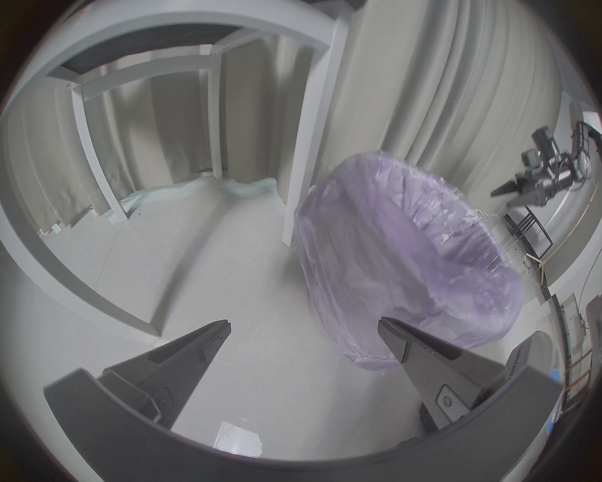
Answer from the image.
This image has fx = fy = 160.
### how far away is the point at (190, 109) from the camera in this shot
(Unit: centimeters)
31.1

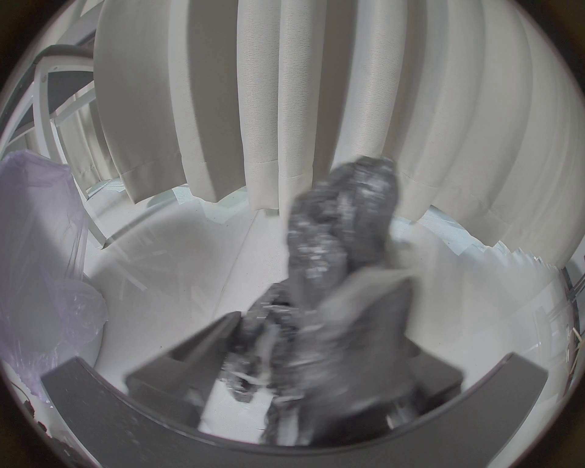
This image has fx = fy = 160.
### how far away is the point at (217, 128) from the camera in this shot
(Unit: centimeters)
19.9

